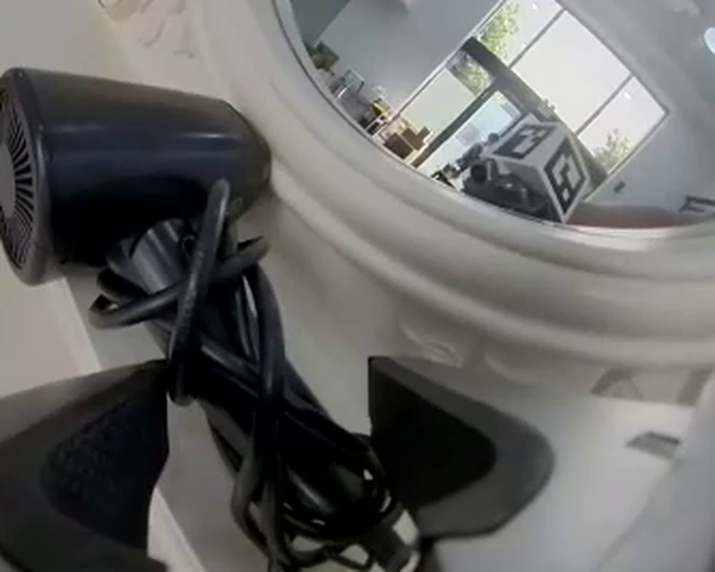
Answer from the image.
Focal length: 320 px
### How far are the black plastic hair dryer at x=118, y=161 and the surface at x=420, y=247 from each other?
Around 13.2 centimetres.

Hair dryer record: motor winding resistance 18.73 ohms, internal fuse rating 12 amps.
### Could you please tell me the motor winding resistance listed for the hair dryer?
18.73 ohms

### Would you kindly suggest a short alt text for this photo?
Gripper reaching for a hair dryer beside a mirror

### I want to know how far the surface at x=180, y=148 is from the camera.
Roughly 10.3 centimetres.

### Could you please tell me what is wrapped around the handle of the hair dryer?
A black power cord

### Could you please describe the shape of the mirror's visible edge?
The mirror's visible edge is curved.

